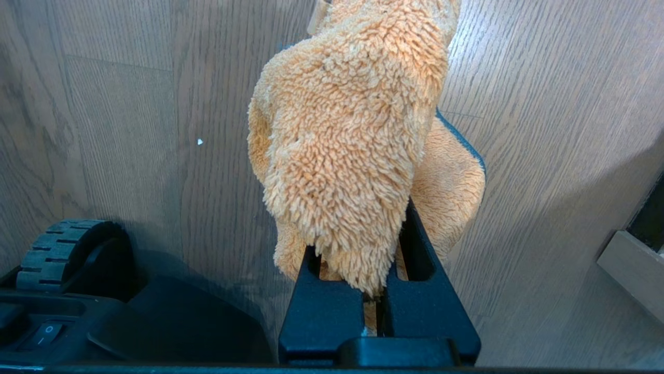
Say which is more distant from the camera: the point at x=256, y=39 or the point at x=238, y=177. the point at x=238, y=177
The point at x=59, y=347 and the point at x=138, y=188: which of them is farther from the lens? the point at x=138, y=188
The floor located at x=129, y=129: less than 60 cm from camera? yes
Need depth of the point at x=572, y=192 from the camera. 44 cm
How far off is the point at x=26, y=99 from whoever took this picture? 42 cm
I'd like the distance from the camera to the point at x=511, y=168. 43 cm
